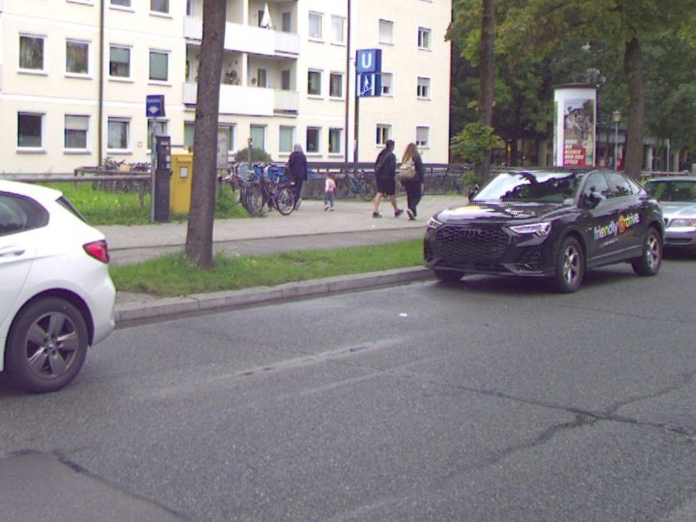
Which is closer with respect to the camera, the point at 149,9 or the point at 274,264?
the point at 274,264

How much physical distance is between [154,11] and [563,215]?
93.0ft

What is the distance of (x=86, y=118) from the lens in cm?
3326

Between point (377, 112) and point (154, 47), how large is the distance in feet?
55.7

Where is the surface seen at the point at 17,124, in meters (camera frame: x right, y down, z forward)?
(-12.39, -4.87, 30.63)

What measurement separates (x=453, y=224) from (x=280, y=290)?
2.65 m

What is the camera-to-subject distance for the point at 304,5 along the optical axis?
43.6 metres

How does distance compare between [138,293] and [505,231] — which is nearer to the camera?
[138,293]

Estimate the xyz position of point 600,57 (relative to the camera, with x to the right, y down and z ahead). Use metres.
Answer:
(15.93, -12.72, 58.72)

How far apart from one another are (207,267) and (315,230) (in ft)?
19.4

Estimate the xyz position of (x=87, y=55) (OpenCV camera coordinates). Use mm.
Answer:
(-10519, -7961, 33242)

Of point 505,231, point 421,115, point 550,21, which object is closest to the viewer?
point 505,231

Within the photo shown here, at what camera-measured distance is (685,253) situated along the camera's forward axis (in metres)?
16.4

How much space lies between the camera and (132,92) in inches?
1376

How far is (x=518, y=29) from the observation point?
20849mm

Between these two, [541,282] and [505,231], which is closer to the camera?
[505,231]

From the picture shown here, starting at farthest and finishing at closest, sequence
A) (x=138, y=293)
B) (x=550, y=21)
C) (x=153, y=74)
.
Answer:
1. (x=153, y=74)
2. (x=550, y=21)
3. (x=138, y=293)

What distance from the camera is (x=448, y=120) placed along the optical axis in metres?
55.9

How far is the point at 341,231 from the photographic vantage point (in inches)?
650

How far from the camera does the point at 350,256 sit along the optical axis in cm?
1317

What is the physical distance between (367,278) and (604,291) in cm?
285

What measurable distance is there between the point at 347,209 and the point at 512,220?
10.9m

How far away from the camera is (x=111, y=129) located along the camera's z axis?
34.9 meters
